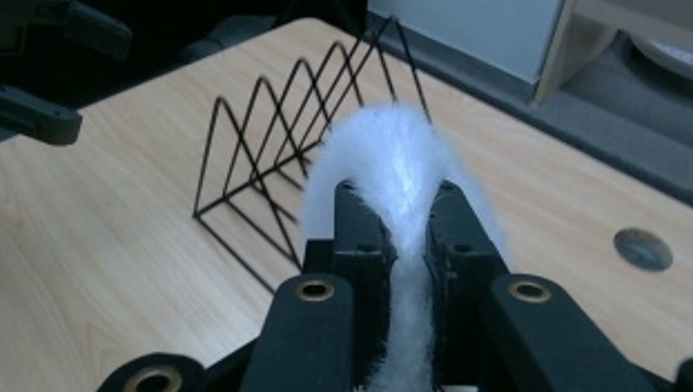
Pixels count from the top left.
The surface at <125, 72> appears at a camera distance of 1638 millimeters.
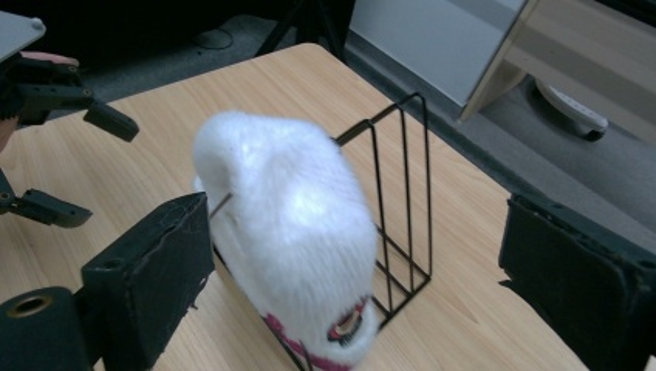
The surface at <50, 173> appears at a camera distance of 364 millimeters.
